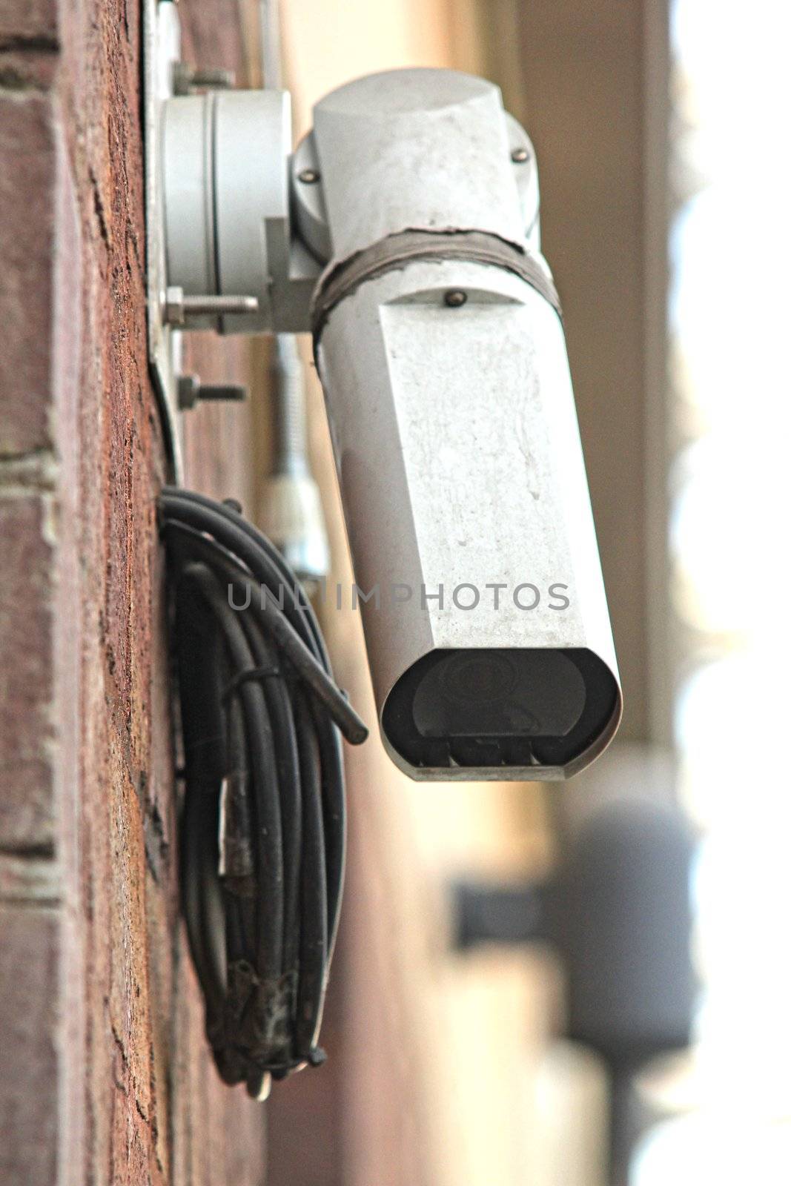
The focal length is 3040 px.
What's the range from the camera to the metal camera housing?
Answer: ~1.31 m
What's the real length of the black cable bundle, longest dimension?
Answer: ~0.27 m
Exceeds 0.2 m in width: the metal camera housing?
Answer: no
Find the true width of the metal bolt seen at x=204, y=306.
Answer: ~0.01 m
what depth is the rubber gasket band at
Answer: ~1.35 m
